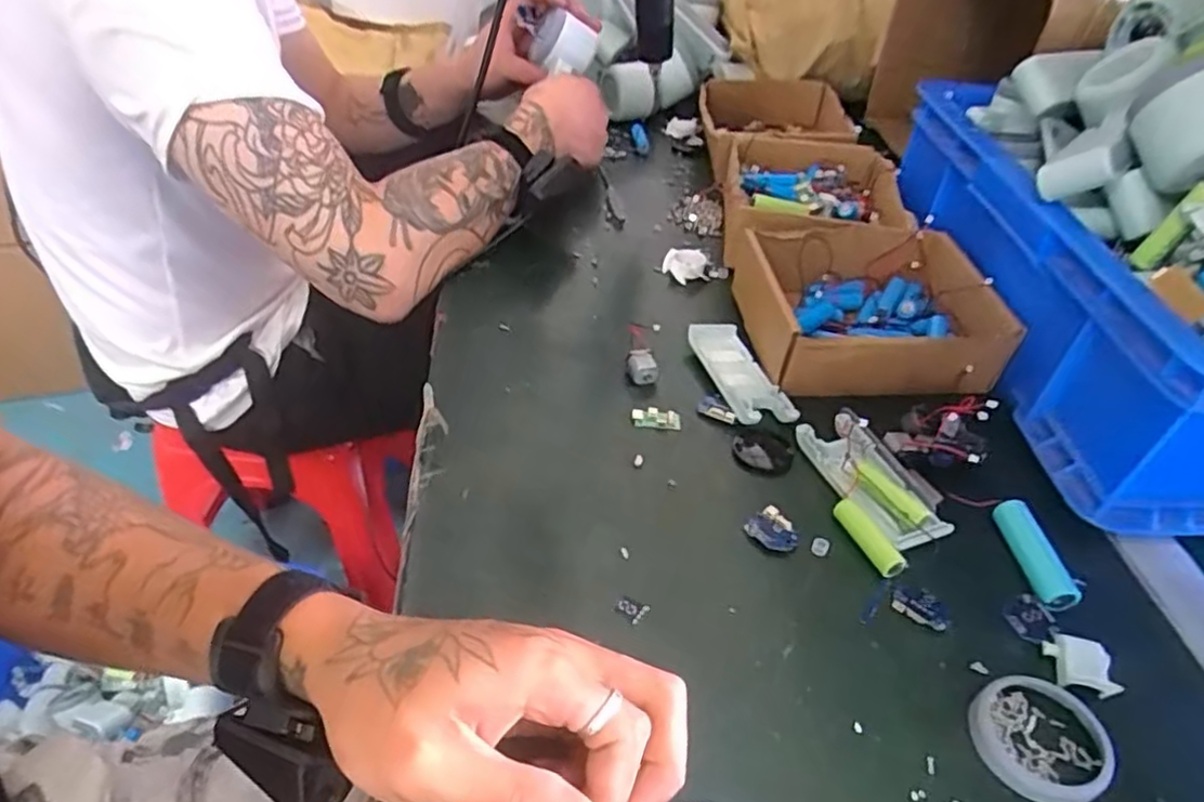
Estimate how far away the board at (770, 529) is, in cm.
41.3
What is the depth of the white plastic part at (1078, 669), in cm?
36.0
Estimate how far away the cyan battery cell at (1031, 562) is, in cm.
40.5
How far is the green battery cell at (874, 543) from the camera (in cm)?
40.9
